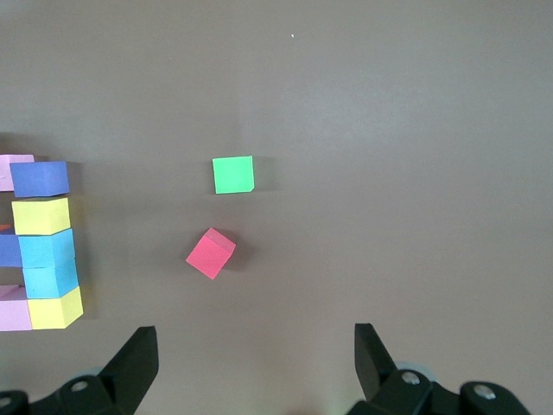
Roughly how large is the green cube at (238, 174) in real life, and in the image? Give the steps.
True size ≈ 6.6 cm
Edge pixels: (214, 176), (253, 173)
Size in the image = √((253 - 214)² + (176 - 173)²) = 39 px
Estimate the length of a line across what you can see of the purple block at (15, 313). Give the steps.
True size ≈ 8.5 cm
Edge pixels: (15, 286), (15, 330)
Size in the image = 330 - 286 = 44 px
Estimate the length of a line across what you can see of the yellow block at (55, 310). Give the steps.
True size ≈ 5.6 cm
Edge pixels: (53, 299), (60, 328)
Size in the image = √((60 - 53)² + (328 - 299)²) = 30 px
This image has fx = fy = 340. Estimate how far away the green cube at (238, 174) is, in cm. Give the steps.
Depth = focal length · true size / size in the image = 340 · 6.6 / 39 = 57.5 cm
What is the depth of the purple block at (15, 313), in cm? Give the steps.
Depth = focal length · true size / size in the image = 340 · 8.5 / 44 = 65.7 cm
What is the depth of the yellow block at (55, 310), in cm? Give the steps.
Depth = focal length · true size / size in the image = 340 · 5.6 / 30 = 63.5 cm
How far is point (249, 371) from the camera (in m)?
0.695
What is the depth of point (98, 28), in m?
0.587
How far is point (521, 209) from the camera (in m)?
0.622
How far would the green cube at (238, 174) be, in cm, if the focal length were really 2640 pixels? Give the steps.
Depth = focal length · true size / size in the image = 2640 · 6.6 / 39 = 446.8 cm
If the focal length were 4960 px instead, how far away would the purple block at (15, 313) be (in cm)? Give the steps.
Depth = focal length · true size / size in the image = 4960 · 8.5 / 44 = 958.2 cm
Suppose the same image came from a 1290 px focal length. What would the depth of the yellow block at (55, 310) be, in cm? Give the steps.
Depth = focal length · true size / size in the image = 1290 · 5.6 / 30 = 240.8 cm
